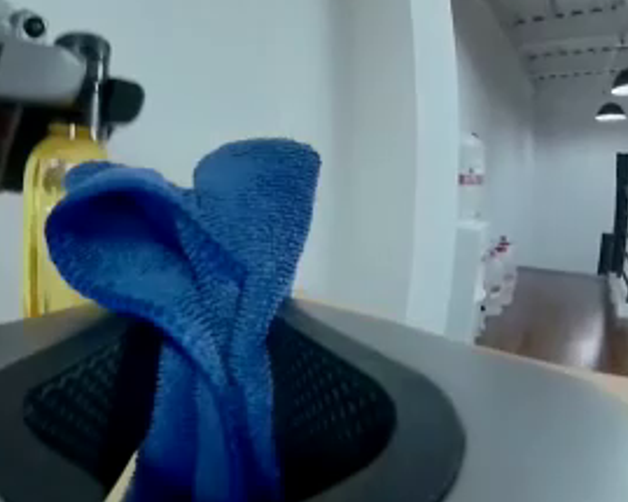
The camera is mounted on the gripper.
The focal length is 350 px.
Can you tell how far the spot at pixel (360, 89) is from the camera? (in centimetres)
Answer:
In this image, the depth of the spot at pixel (360, 89) is roughly 121 cm.
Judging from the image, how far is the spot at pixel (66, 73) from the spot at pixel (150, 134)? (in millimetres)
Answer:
In the real scene, the spot at pixel (66, 73) and the spot at pixel (150, 134) are separated by 653 mm, point to point.
